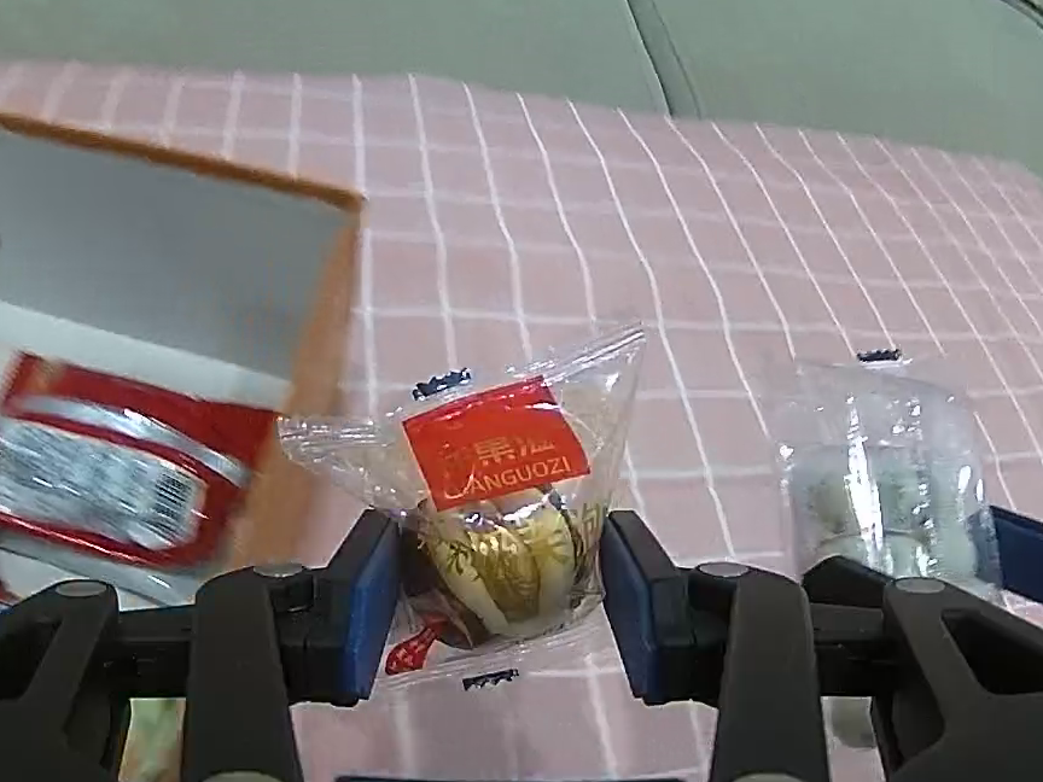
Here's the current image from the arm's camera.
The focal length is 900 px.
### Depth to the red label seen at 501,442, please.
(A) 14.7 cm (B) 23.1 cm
A

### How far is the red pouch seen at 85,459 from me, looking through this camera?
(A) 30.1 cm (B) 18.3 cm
A

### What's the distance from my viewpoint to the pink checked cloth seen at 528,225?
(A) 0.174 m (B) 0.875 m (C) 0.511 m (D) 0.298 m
C

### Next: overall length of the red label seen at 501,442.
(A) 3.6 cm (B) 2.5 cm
B

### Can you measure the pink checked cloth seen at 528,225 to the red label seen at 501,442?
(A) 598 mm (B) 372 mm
B

